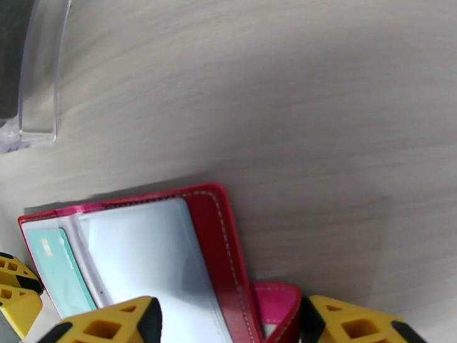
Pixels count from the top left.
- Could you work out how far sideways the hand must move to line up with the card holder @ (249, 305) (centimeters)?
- Right: 0.4 cm.
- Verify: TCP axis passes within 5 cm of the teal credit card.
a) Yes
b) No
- b
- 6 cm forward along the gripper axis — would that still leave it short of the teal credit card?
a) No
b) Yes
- a
